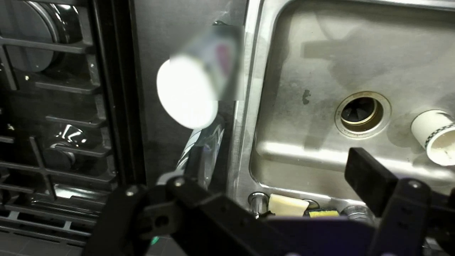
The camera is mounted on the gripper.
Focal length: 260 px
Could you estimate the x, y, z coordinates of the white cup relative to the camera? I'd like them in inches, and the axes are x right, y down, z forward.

[15.9, -0.3, 20.2]

